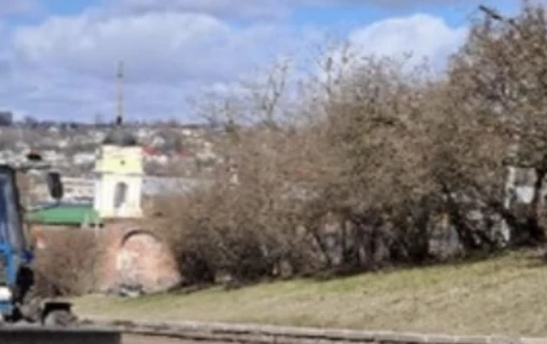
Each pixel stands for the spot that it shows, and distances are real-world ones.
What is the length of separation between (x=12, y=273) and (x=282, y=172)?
30443 mm

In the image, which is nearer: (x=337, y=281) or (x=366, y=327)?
(x=366, y=327)

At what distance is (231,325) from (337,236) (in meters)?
13.2

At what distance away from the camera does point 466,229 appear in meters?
40.9

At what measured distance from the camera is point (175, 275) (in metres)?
75.0

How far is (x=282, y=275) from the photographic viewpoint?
5063cm

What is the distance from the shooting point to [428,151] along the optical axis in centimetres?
3744

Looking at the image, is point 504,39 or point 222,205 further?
point 222,205

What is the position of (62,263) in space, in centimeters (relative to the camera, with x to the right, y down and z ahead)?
(-1191, 517, 7520)

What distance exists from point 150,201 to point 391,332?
1709 inches

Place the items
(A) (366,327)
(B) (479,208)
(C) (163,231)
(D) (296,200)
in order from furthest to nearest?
(C) (163,231) > (D) (296,200) > (B) (479,208) > (A) (366,327)

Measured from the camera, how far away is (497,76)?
34.0m

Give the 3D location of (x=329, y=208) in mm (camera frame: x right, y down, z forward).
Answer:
(1896, 1245, 45473)

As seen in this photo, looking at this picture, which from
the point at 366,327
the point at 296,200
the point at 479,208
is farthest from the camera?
the point at 296,200

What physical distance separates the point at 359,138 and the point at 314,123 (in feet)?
22.8

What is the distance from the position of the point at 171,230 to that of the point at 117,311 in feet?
19.1

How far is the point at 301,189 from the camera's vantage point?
155 ft

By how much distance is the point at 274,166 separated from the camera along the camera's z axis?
48.1m

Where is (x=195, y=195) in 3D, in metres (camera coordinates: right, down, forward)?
(-3.17, 0.97, 54.65)

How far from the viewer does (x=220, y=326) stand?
119 feet

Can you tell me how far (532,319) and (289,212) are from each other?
21905mm

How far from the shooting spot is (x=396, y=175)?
39.4 meters

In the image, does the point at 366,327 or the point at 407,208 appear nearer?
the point at 366,327
